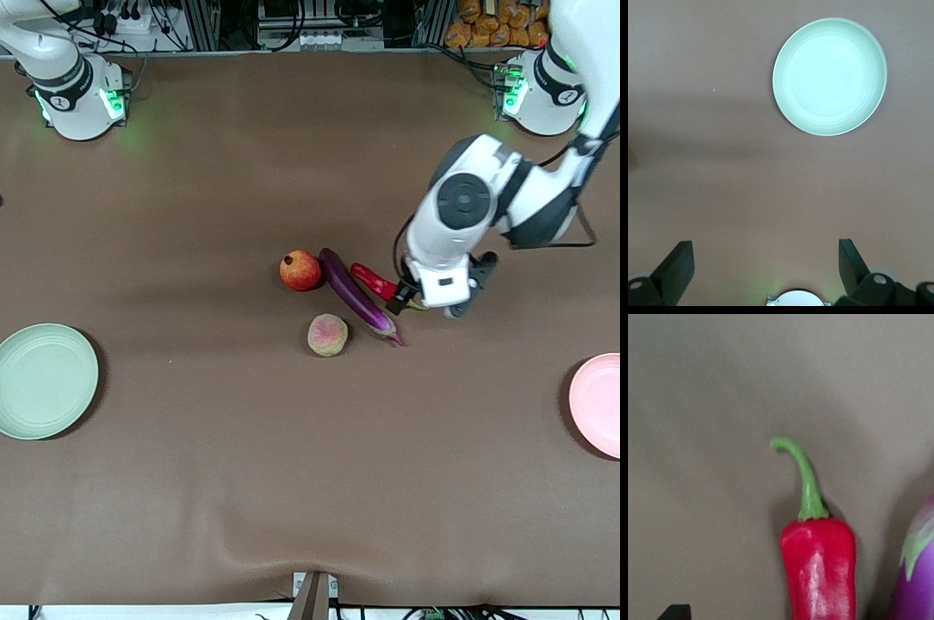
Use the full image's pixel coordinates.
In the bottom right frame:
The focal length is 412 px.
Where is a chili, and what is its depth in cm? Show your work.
Location: (817, 599)
Endpoints: (788, 580), (855, 574)
Size in pixels = sqrt((855 - 788)^2 + (580 - 574)^2) = 67 px
Physical size ≈ 3.6 cm
Distance from the camera = focal length * physical size / size in pixels = 412 * 3.6 / 67 = 22.1 cm
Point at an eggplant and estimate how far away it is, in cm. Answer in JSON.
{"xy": [931, 588], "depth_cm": 20.7}
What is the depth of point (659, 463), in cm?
24.1
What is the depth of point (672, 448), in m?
0.239
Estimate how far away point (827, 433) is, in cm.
23.2
